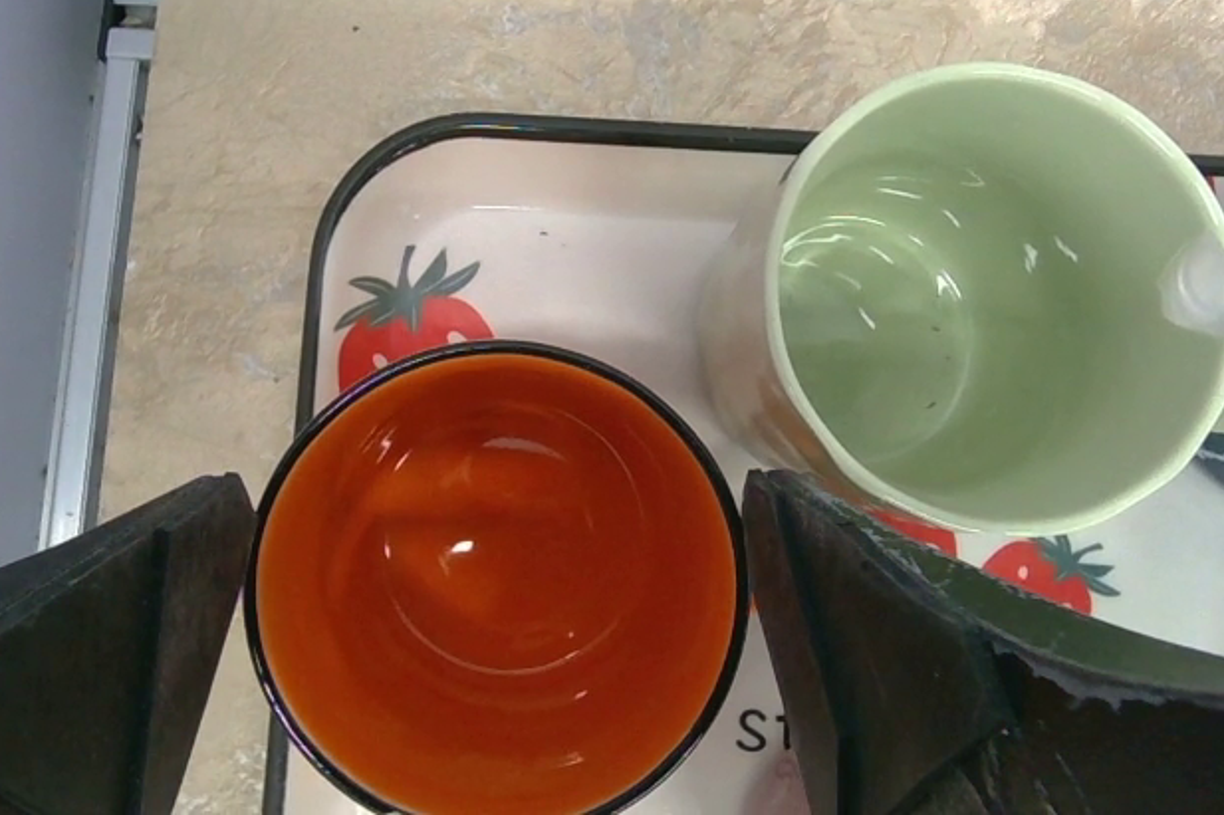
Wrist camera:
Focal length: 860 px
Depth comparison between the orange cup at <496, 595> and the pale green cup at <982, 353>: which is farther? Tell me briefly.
Looks like the pale green cup.
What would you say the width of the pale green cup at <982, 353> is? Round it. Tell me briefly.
0.09 meters
